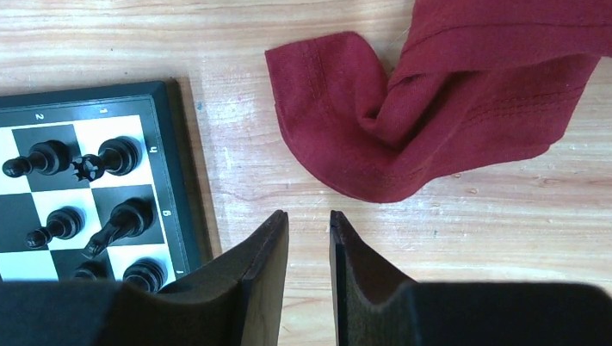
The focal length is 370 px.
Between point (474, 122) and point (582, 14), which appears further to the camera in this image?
point (474, 122)

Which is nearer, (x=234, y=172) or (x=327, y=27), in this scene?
(x=327, y=27)

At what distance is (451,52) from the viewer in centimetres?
11.7

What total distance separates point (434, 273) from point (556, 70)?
0.372 ft

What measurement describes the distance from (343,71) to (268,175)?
0.064m

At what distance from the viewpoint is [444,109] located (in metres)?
0.126

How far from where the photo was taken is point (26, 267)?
7.88 inches

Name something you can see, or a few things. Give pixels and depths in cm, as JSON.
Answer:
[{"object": "board", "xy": [172, 165], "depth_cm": 17.7}]

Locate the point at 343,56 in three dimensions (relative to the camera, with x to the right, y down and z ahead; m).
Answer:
(0.017, -0.053, 0.166)

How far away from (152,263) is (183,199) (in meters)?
0.039

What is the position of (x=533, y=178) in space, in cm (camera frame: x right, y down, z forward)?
(11.2, 0.3, 17.6)

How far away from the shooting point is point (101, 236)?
159mm

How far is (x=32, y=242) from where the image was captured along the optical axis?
16.8 centimetres

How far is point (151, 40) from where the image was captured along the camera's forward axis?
0.177 m

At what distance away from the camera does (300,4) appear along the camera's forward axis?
0.165 meters

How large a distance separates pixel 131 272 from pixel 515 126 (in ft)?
0.640

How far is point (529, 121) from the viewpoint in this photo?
0.156m

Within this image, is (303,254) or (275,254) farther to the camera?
(303,254)
